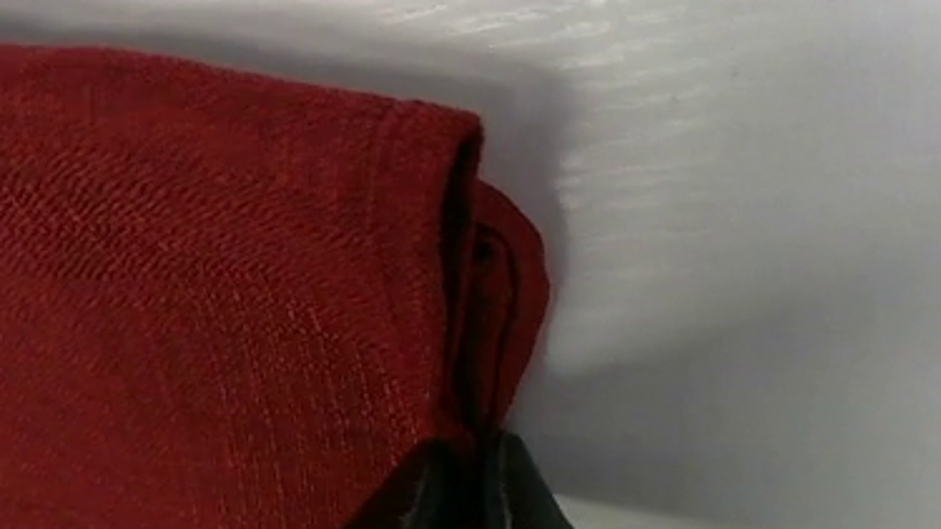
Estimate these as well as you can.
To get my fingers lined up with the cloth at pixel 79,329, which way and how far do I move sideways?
left by 6.3cm
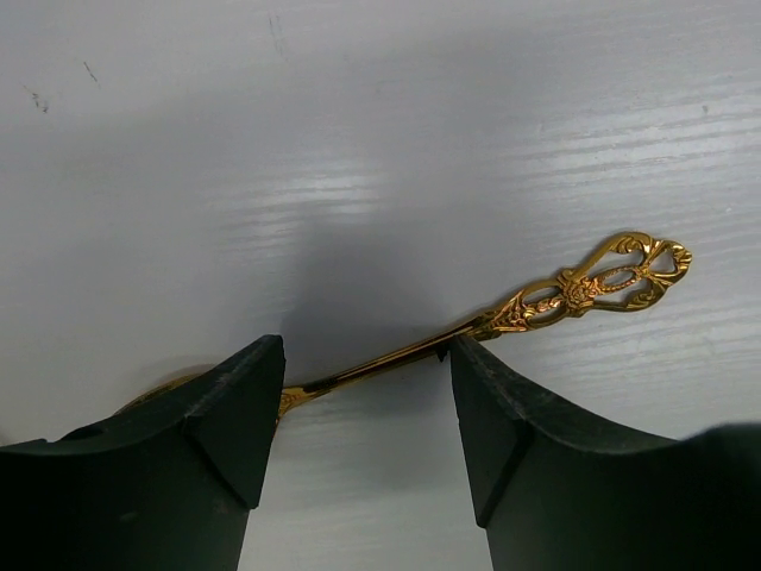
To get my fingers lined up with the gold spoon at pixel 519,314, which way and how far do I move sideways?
right by 4.8cm
